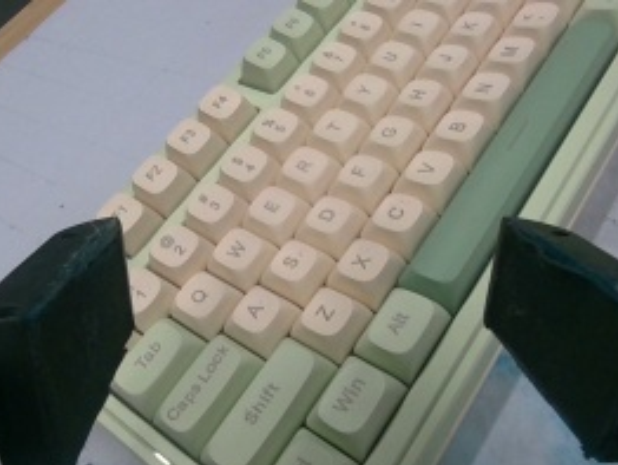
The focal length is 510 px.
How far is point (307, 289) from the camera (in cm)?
15.1
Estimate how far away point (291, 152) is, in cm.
17.9
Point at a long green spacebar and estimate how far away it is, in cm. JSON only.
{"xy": [446, 265], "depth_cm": 14.0}
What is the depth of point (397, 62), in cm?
18.5
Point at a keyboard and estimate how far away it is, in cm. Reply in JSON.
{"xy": [413, 119], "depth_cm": 17.3}
